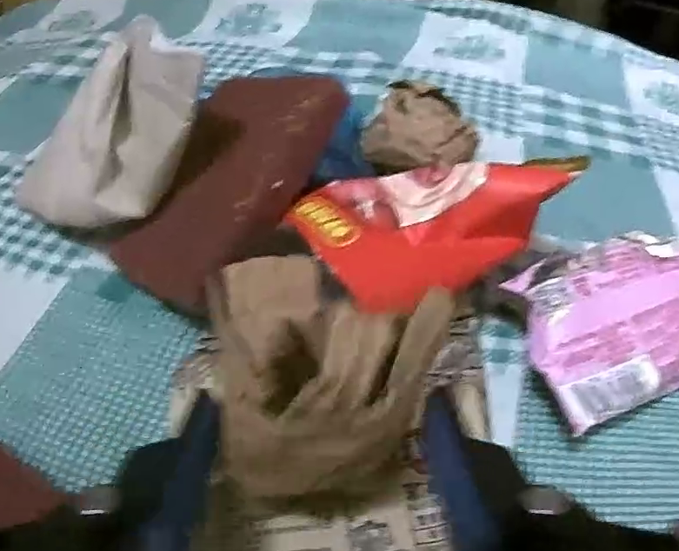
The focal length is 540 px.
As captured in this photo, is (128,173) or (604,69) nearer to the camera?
(128,173)

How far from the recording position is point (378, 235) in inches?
5.98

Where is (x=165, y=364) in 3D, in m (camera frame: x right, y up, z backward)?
(-0.054, -0.028, -0.159)

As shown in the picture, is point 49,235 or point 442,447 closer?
point 442,447

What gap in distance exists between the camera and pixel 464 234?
0.529 ft

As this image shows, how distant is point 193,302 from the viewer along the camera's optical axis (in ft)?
0.516

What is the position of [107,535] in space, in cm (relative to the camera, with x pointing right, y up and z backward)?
(-3.4, -3.9, -6.8)

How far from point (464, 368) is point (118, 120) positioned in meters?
0.145

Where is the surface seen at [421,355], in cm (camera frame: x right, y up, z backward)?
(1.7, -1.7, -11.1)

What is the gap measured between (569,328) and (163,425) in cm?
12.2

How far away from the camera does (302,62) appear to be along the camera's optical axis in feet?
1.039

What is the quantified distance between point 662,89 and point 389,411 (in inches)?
14.78

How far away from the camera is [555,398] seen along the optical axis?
0.513 ft

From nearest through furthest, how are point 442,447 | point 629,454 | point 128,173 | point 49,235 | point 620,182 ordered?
1. point 442,447
2. point 629,454
3. point 128,173
4. point 49,235
5. point 620,182

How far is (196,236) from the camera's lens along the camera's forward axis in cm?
15.7

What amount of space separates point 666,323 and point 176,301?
0.155 metres

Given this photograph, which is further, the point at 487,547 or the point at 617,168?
the point at 617,168

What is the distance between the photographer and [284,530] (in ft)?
0.378

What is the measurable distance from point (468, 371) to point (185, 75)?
0.125 metres

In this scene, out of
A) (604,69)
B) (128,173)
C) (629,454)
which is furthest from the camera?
(604,69)

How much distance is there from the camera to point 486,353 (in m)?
0.169

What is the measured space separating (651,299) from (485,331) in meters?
0.058

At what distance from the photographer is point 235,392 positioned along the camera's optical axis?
0.360 ft
